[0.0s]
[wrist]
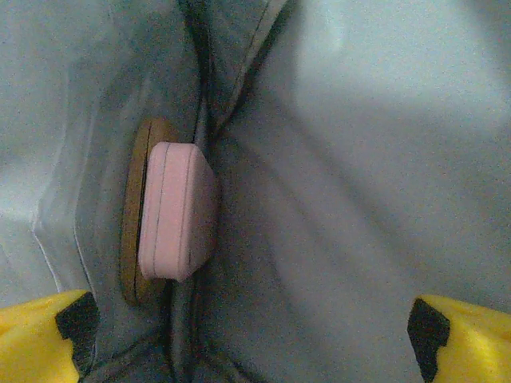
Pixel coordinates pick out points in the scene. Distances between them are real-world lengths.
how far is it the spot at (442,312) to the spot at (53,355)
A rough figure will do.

Around 97 millimeters.

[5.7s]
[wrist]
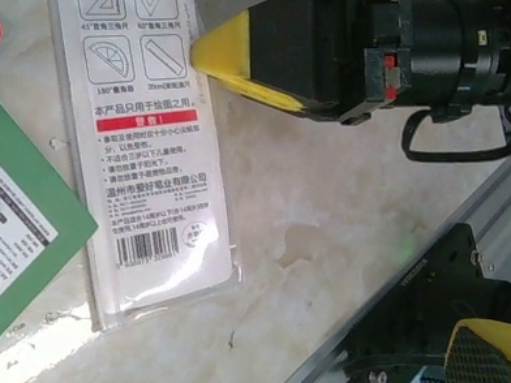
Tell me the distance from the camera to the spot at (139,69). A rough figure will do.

Around 265 millimeters.

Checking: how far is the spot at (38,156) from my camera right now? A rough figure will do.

Around 210 millimeters.

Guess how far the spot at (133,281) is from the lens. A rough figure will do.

Around 263 millimeters.

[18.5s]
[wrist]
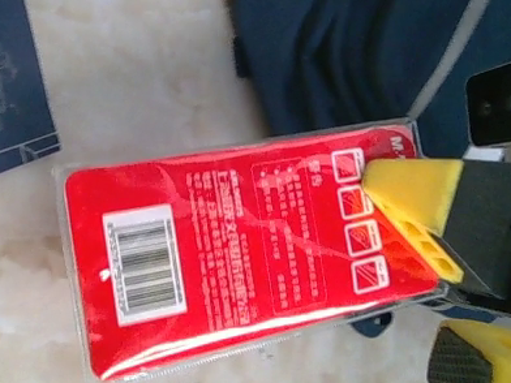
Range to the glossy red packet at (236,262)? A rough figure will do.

Around 208 millimeters.

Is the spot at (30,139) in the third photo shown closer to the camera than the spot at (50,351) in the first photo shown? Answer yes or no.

No.

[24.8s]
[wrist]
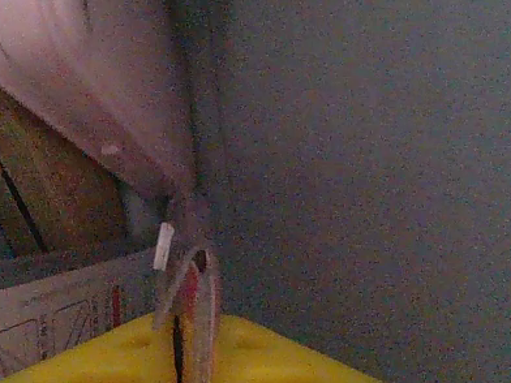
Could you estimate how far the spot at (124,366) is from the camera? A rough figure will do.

Around 72 millimeters.

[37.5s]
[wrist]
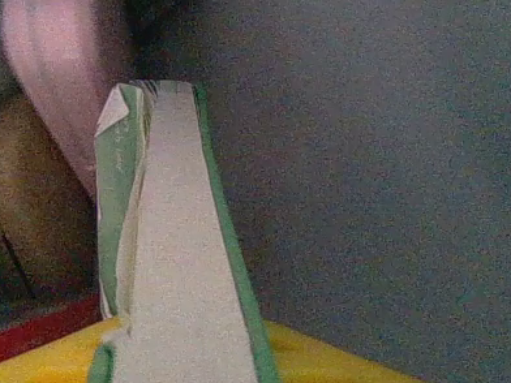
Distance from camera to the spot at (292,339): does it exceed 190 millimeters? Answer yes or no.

No.

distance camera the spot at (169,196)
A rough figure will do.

Around 90 millimeters.

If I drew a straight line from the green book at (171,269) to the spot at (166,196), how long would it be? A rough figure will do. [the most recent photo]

Around 18 millimeters.

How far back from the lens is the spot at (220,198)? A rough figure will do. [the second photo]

Around 305 millimeters.

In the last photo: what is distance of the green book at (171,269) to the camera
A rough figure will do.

Around 75 millimeters.

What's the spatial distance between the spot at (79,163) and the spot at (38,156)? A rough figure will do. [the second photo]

Around 32 millimeters.

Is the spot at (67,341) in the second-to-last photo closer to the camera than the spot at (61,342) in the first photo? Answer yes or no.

No.

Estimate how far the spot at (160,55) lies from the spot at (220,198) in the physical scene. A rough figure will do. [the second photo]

Around 90 millimeters.

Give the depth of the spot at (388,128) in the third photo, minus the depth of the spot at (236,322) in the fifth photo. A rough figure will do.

178 millimeters.

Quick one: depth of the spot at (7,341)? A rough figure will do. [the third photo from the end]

Around 213 millimeters.

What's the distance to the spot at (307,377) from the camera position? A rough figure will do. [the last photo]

Around 74 millimeters.

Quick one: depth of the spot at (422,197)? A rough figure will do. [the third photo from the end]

Around 227 millimeters.

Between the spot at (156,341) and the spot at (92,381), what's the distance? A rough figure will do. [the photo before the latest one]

Around 12 millimeters.

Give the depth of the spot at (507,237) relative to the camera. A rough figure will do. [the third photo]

Around 237 millimeters.

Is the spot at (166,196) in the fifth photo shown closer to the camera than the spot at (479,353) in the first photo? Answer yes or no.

No.

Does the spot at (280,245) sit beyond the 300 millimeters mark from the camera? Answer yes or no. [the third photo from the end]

No.

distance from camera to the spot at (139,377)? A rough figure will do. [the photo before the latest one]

Around 70 millimeters.

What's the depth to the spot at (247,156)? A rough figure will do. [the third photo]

Around 214 millimeters.

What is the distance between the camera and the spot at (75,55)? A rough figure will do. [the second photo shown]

Around 240 millimeters.

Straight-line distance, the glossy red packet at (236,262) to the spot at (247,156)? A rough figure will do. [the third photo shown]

Around 44 millimeters.

